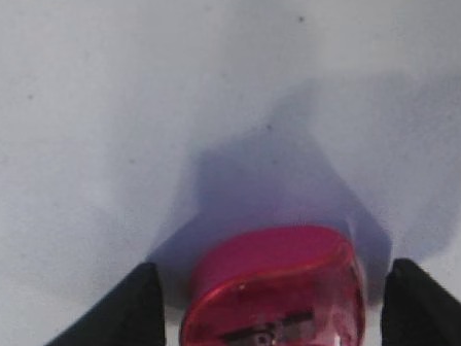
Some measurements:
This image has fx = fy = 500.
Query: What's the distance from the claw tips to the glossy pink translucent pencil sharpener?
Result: 0.6 inches.
